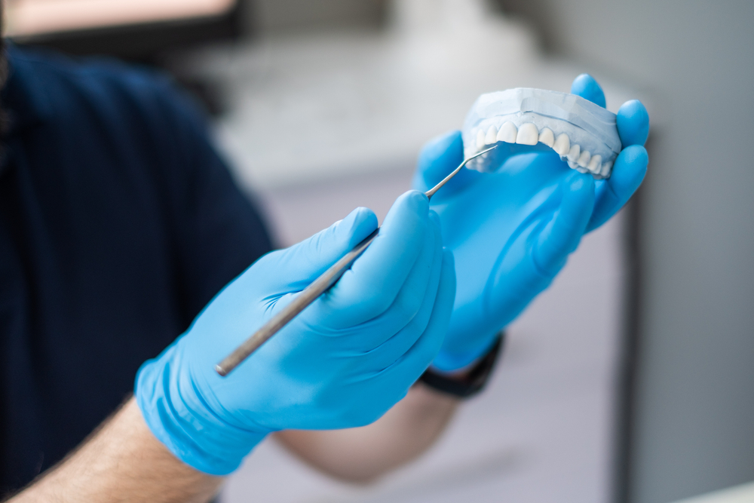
The estimated width of the blue latex glove located at (312, 347) is 84 mm.
From the viewpoint of this photo, the upper jaw model is 365 mm away.
Relative to the camera, the dental tool sits at a depth of 336 mm.
At full length, the upper jaw model measures close to 67 mm.
The estimate for the length of the dental tool is 136 mm.
